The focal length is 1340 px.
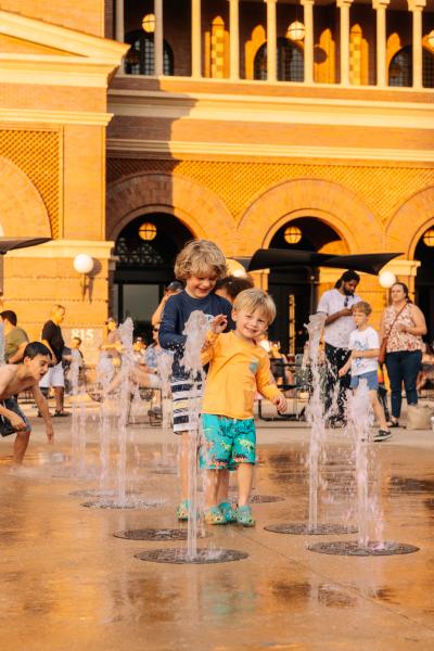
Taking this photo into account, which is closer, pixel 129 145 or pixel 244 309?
pixel 244 309

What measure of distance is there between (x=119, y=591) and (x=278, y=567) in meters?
0.91

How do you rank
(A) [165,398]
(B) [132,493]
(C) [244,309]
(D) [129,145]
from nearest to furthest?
(C) [244,309] → (B) [132,493] → (A) [165,398] → (D) [129,145]

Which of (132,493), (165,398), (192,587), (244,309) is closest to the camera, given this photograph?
(192,587)

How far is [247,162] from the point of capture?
2942 centimetres

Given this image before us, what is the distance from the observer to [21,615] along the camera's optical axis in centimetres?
519

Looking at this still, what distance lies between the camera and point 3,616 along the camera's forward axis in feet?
17.0

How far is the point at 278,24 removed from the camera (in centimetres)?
3180

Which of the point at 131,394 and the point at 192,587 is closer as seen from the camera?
the point at 192,587

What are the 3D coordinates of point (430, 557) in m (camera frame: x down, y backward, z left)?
(1.14, -6.61, -1.05)

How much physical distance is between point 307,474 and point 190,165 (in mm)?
19005

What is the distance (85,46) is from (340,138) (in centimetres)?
652

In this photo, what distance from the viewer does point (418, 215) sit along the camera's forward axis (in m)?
30.2

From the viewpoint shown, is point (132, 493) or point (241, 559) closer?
point (241, 559)

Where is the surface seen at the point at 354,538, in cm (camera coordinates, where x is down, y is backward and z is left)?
(115, -723, -74)

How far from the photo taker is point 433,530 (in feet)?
24.8

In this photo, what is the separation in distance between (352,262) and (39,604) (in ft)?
50.1

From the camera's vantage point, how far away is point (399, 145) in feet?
99.3

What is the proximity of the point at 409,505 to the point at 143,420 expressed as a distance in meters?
10.6

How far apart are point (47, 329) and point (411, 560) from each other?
1329cm

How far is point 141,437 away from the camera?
1527 cm

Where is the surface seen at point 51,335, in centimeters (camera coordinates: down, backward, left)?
(15, -1933, 238)

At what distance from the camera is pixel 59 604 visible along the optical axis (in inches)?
213
